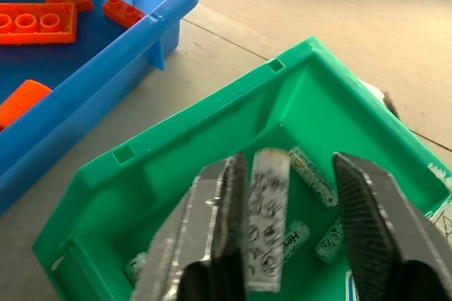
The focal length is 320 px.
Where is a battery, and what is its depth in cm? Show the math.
Pixel: (266, 218)
Endpoints: (261, 291), (272, 148)
Size in the image = sqrt((272 - 261)**2 + (291 - 148)**2) = 143 px
Real size ~ 7.4 cm
Depth = focal length * real size / size in the image = 320 * 7.4 / 143 = 16.6 cm
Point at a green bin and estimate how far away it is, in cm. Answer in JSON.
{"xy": [160, 171], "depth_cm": 15.6}
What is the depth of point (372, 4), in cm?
31.5
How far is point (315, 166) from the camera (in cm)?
20.8
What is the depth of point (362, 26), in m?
0.298
